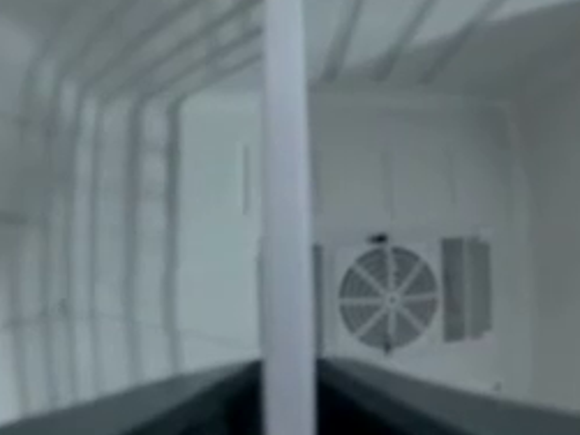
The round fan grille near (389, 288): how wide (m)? 0.081m
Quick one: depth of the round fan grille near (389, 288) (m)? 0.263m
